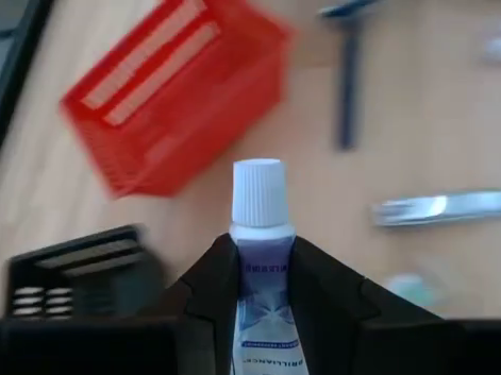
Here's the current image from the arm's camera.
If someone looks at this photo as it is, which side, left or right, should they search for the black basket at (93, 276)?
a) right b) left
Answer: b)
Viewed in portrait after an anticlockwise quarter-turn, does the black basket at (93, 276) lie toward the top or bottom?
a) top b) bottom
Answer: b)
